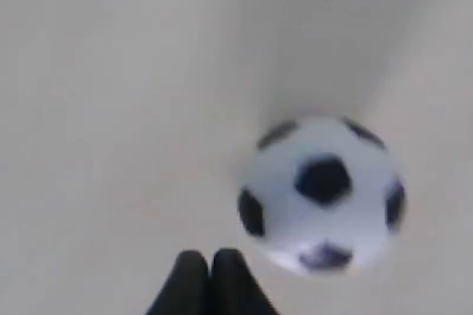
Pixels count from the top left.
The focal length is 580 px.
Across and up/down, how far is the soccer ball @ (322, 193) from where the TCP is pointing, in millimeters? -> right: 24; up: 16
What's the forward offset of the soccer ball @ (322, 193) from the fingertips along the tool axis, in millimeters? Digits only. -> 12
